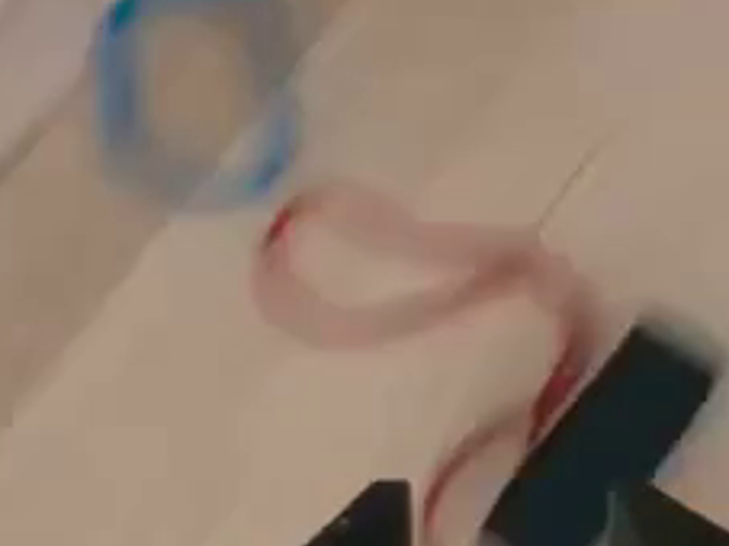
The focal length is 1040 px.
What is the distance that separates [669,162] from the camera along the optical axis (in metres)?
0.234

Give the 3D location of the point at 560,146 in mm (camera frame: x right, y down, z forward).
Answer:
(45, -29, 242)

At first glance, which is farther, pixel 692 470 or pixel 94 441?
pixel 94 441

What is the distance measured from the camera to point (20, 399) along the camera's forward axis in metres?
0.261

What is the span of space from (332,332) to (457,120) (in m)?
0.058

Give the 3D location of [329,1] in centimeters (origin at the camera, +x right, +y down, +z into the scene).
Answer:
(-0.9, -6.8, 26.6)

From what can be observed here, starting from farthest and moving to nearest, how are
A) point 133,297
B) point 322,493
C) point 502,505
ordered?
point 133,297 > point 322,493 > point 502,505

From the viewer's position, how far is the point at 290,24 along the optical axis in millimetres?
268

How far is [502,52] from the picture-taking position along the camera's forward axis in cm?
25.1

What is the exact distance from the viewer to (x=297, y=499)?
237 millimetres

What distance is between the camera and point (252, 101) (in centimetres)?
26.5

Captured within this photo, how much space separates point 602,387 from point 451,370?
0.036 m

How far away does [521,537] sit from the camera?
8.35 inches

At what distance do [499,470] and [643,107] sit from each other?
89mm

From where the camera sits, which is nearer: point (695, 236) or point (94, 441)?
point (695, 236)

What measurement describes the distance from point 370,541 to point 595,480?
13.2 cm

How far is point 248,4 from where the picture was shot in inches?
10.70
